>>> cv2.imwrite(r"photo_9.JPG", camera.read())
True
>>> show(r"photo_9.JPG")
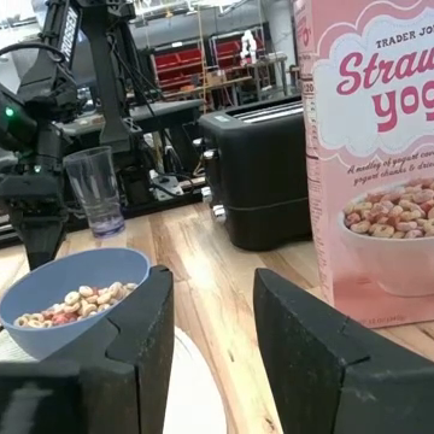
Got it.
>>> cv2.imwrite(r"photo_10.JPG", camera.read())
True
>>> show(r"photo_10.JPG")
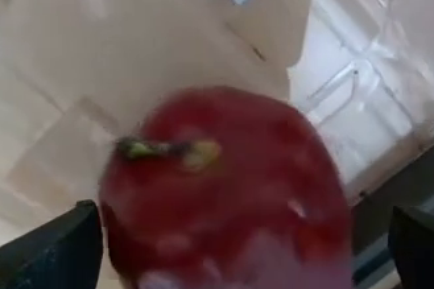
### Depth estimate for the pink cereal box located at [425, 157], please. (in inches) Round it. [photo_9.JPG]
roughly 11 inches

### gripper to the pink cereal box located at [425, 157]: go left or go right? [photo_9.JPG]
right

